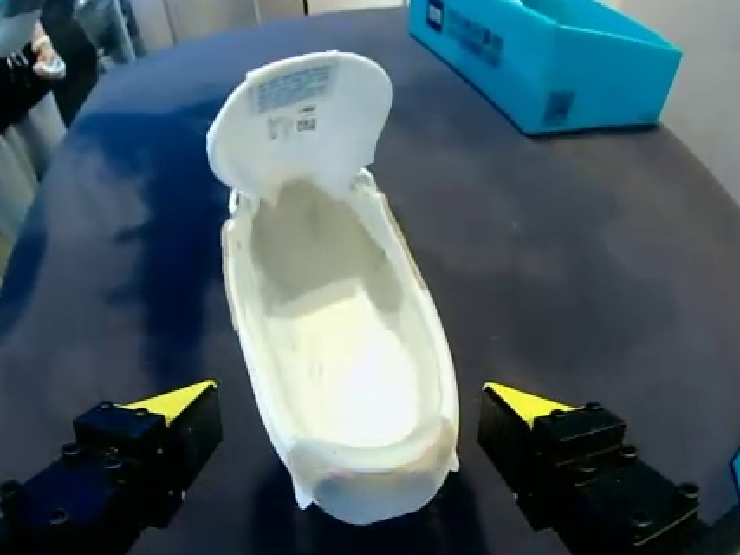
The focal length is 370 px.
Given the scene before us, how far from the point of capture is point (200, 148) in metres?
0.367

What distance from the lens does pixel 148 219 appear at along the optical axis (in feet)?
1.004

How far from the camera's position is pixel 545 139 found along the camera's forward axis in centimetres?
37.1

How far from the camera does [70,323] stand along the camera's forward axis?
0.240m

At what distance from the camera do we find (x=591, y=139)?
1.237 ft

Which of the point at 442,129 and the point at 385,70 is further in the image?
the point at 385,70

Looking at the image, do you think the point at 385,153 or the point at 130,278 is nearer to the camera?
the point at 130,278

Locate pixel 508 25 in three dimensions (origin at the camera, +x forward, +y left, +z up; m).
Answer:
(0.320, -0.163, 0.282)

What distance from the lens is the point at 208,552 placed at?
158 millimetres

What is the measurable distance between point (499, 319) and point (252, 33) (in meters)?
0.721

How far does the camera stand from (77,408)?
20.0 centimetres

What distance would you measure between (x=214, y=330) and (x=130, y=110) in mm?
452

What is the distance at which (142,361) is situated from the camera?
227mm

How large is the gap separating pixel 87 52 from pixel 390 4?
177.2 cm

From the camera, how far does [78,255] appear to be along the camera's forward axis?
28.1 cm

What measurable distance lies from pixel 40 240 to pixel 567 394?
53.5cm

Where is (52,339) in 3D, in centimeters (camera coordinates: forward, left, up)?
(22.9, 27.9, -6.0)

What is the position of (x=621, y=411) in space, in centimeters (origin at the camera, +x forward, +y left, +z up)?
(20.3, -18.0, -9.8)

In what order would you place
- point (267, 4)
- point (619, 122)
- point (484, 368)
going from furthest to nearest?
point (267, 4)
point (619, 122)
point (484, 368)

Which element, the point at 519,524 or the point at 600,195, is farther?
the point at 600,195

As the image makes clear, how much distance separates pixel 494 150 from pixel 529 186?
6.0 cm

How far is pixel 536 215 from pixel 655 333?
6.02 inches

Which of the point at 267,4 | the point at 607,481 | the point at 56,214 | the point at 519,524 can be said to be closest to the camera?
the point at 607,481
